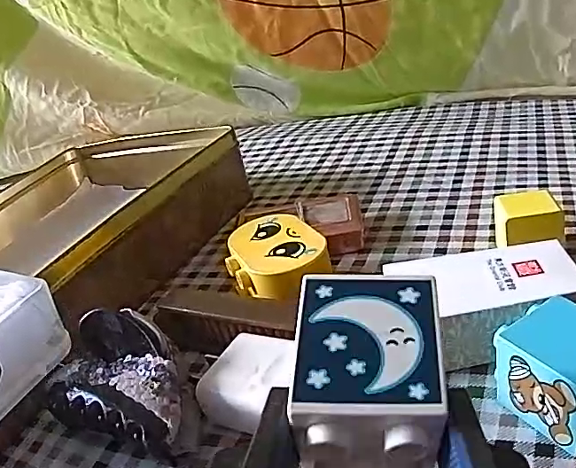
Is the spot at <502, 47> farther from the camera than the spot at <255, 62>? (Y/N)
N
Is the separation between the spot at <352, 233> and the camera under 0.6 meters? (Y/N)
Y
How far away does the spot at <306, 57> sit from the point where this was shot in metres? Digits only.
0.479
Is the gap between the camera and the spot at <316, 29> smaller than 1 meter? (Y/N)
Y
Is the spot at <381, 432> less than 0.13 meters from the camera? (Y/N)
Y
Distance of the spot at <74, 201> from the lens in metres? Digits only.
0.472
